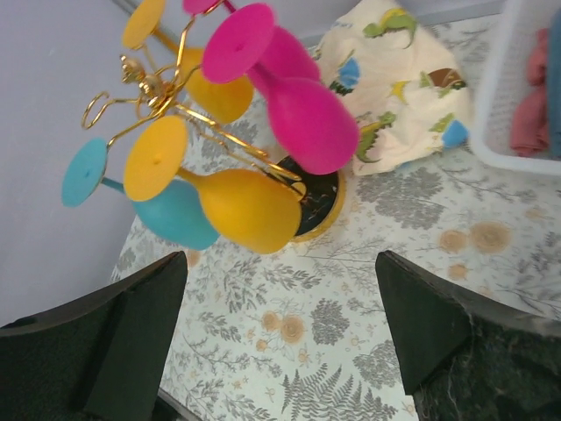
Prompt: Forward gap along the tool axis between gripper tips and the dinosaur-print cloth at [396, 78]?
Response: 39.5 cm.

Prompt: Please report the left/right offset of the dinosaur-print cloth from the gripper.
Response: Right by 16.5 cm.

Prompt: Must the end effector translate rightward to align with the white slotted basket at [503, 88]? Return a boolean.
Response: True

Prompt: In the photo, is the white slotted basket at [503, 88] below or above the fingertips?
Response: Above.

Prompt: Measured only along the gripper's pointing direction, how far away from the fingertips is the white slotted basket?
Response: 25.8 cm.

